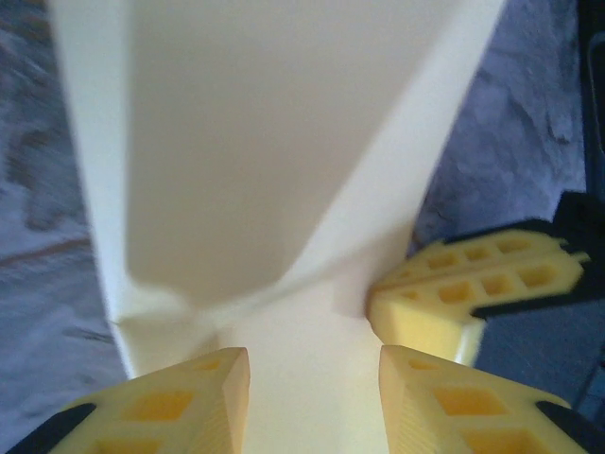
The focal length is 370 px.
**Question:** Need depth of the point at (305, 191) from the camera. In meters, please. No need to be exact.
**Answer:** 0.10 meters

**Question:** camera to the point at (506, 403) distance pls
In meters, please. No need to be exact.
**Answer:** 0.06 meters

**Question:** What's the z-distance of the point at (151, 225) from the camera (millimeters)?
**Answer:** 80 millimeters

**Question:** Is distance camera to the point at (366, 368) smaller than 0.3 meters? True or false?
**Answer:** true

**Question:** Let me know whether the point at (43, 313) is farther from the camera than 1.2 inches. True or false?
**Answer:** true

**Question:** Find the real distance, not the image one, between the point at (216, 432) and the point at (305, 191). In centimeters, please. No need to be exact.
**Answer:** 6 centimeters

